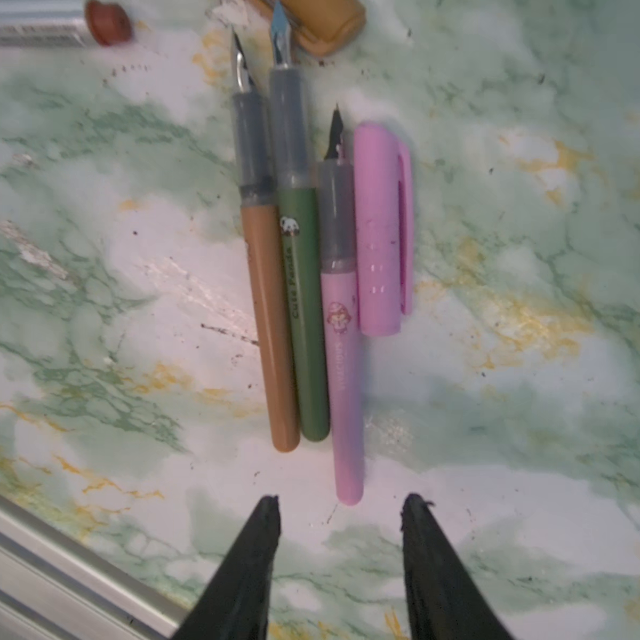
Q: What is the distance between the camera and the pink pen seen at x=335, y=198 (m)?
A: 0.106m
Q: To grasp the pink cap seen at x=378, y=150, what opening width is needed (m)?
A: 0.018m
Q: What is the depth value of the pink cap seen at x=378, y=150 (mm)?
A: 100mm
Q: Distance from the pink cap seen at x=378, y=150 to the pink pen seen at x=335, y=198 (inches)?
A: 0.7in
